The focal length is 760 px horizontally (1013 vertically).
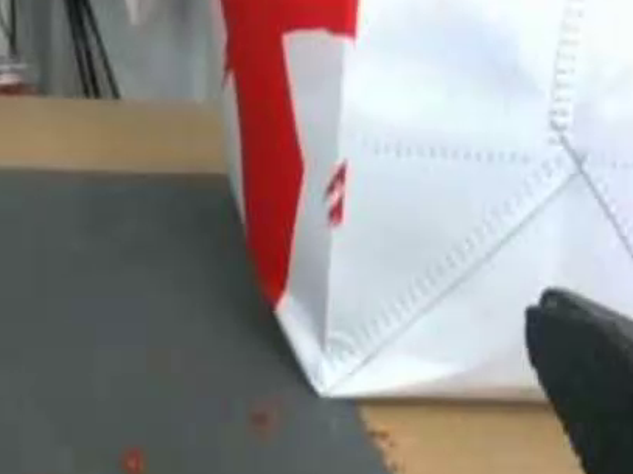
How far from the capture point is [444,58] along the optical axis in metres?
0.34

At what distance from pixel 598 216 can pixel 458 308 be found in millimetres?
64

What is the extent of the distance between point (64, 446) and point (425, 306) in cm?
16.8

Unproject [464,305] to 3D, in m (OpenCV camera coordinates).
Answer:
(0.064, 0.024, 0.361)

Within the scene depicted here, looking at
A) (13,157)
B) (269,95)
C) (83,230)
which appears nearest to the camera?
(269,95)

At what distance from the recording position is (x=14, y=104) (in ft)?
2.64

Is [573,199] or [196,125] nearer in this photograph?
[573,199]

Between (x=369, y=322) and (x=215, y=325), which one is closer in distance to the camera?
(x=369, y=322)

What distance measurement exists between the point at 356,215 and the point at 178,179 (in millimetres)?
310

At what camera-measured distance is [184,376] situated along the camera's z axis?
0.36 meters

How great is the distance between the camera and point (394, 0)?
33.1 cm

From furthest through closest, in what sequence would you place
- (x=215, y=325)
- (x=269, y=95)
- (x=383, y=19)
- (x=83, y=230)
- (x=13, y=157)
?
(x=13, y=157), (x=83, y=230), (x=215, y=325), (x=269, y=95), (x=383, y=19)

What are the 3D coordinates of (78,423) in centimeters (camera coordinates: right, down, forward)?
(-10.2, 6.1, 31.3)

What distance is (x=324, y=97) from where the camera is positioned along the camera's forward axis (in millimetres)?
344

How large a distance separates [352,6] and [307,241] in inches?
3.24

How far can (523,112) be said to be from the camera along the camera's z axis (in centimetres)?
34.6

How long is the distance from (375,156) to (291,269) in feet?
0.20

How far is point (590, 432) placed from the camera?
11.7 cm

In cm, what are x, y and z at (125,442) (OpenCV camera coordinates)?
(-8.0, 6.5, 30.9)

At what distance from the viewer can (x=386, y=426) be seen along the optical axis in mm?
354

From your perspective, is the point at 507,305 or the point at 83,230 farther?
the point at 83,230

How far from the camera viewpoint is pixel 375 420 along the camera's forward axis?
1.171 ft

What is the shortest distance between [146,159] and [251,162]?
30.5 centimetres
